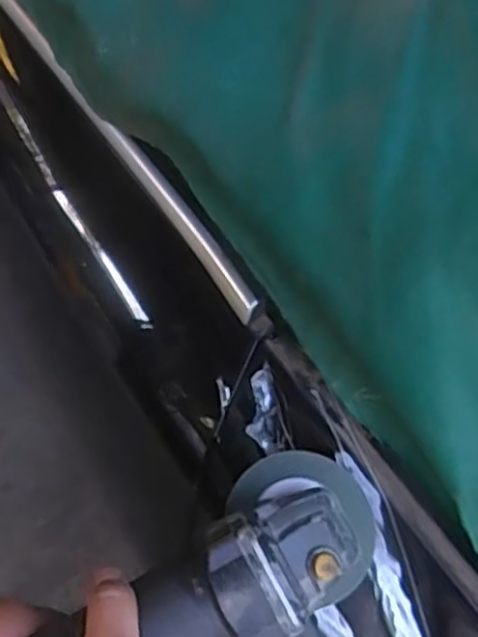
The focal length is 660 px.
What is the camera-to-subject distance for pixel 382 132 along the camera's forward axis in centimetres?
38.0

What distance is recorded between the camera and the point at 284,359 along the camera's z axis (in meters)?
0.508

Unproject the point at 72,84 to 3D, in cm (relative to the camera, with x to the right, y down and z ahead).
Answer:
(-17.5, -24.6, 65.8)

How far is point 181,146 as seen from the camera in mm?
490

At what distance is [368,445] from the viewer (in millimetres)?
467

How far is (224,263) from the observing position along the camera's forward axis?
0.532 metres

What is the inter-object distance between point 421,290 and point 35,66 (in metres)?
1.481

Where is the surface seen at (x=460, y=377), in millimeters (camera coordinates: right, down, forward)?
(123, 32, 397)

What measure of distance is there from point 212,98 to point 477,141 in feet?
0.586

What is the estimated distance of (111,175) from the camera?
71.95 inches

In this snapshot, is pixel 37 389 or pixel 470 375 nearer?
pixel 470 375

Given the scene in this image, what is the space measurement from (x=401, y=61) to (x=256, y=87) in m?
0.097

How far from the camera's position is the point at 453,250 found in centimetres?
36.8

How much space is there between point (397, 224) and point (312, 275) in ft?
0.222

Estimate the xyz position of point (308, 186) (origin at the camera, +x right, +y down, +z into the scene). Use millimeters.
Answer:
(40, -82, 406)

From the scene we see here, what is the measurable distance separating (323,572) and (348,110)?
26.3cm

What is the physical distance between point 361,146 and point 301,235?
65 millimetres

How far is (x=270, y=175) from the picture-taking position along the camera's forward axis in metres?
0.423

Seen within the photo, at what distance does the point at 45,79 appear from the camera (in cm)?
162.3
